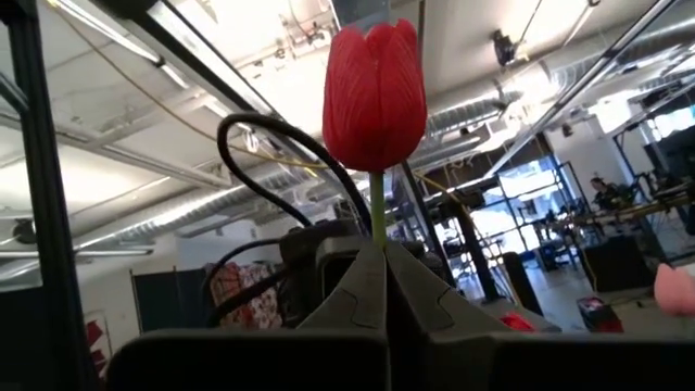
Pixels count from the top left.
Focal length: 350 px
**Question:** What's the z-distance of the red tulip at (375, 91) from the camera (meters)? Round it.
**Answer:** 0.10 m

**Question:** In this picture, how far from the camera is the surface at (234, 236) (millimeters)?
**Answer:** 5438 mm

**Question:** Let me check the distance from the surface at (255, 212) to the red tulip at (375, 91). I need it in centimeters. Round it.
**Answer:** 576 cm

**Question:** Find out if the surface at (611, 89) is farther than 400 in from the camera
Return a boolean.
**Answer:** False

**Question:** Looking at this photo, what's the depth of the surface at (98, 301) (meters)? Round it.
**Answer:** 4.47 m

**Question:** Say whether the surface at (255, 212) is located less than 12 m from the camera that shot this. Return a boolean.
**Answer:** True

